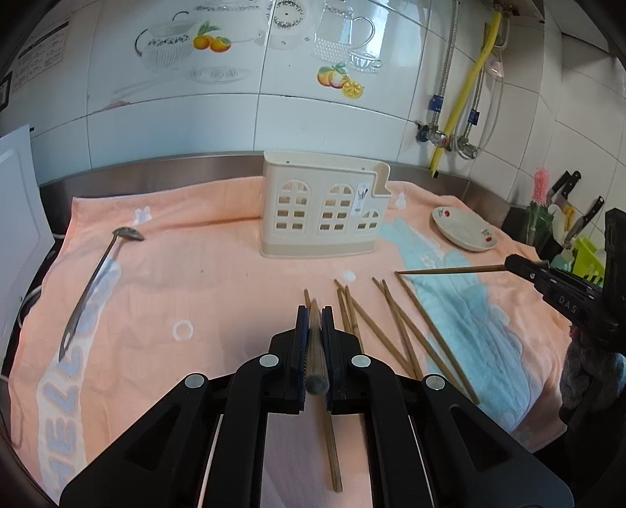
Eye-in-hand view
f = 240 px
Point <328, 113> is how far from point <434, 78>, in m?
The direct distance between point <434, 78> and point <328, 113> works out to 0.290m.
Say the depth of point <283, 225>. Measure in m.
The distance from the camera to point <283, 225> is 0.325m.
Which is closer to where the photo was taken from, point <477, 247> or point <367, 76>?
In the depth comparison of point <477, 247> and point <367, 76>, the closer one is point <367, 76>.
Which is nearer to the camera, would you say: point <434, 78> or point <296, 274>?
Between point <296, 274> and point <434, 78>, the nearer to the camera turns out to be point <296, 274>.
